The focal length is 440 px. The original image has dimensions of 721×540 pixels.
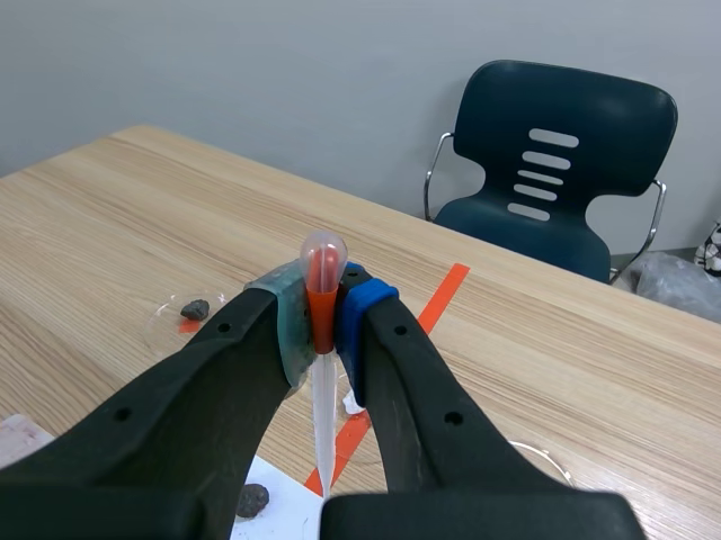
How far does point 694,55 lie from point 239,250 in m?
1.128

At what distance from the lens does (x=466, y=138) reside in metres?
1.033

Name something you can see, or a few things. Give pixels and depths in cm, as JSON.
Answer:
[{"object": "red bulb", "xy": [323, 253], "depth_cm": 10.7}]

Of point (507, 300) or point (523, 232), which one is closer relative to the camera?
point (507, 300)

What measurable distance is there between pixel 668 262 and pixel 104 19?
1748 millimetres

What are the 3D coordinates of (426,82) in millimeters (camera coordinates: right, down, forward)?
(141, -440, 1044)

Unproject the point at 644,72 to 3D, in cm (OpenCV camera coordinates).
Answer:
(66.1, -46.5, 103.5)

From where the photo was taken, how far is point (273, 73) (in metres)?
1.026

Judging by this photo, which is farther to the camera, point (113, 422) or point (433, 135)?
point (433, 135)

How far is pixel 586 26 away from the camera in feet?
3.146

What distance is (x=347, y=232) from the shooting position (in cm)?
58.9

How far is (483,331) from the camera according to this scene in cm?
46.8

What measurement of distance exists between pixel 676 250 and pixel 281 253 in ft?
4.951

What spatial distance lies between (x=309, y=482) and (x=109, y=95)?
108.1cm

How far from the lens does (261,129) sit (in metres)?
1.123

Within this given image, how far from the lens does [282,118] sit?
110.2cm

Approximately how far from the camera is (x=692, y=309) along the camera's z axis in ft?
4.491

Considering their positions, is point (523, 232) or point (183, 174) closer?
point (183, 174)
